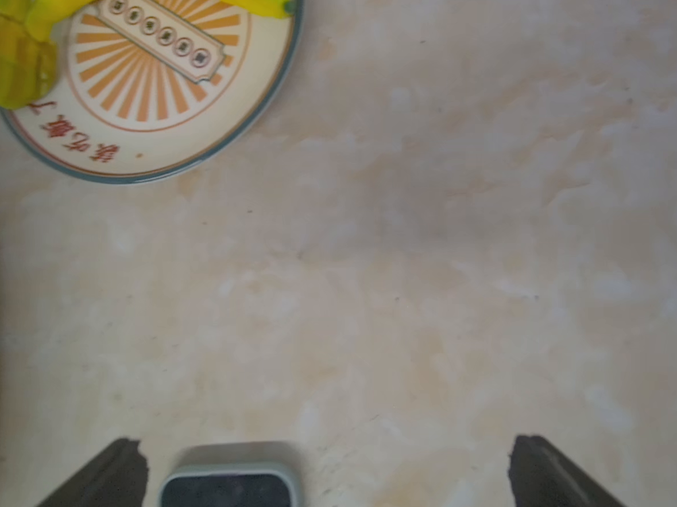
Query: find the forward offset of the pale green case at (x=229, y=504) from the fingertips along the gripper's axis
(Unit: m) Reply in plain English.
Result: Looks like 0.053 m.
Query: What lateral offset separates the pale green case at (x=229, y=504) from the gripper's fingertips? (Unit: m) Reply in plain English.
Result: Probably 0.053 m left.
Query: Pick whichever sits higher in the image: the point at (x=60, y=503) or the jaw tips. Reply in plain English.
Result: In the image, the jaw tips appear higher than the point at (x=60, y=503).
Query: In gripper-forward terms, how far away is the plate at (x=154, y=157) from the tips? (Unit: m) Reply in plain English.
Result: 0.153 m in the pointing direction.
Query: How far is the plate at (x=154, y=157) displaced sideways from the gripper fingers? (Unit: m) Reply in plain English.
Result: Close to 0.105 m left.
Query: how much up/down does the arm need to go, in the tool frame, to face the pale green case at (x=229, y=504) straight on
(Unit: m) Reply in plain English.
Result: 0.124 m down.
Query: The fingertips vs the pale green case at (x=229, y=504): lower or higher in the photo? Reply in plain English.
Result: The fingertips are higher in the photo.
